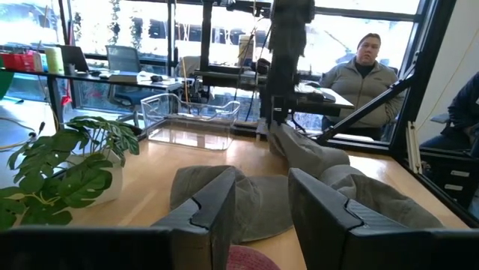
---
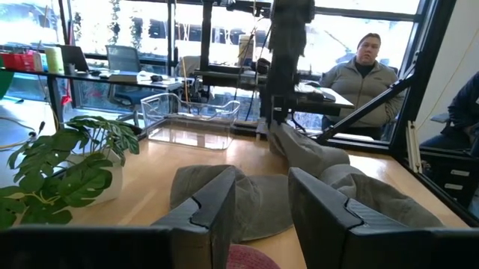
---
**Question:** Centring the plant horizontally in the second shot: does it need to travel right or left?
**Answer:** right

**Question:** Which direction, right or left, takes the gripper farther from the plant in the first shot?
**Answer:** right

